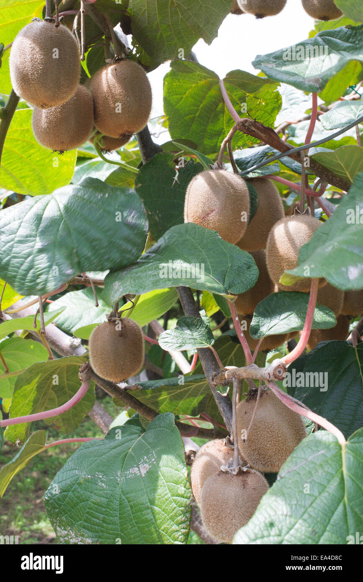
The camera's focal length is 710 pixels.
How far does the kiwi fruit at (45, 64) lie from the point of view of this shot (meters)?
Approximately 0.564 meters.
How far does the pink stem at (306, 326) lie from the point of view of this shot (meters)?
Approximately 0.478 meters.
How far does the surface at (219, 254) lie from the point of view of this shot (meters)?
Approximately 0.529 meters.
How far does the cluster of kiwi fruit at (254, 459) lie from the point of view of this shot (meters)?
Approximately 0.530 meters.
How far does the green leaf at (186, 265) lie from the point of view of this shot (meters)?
Approximately 0.515 meters.
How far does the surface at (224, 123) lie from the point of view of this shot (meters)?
Approximately 0.708 meters.
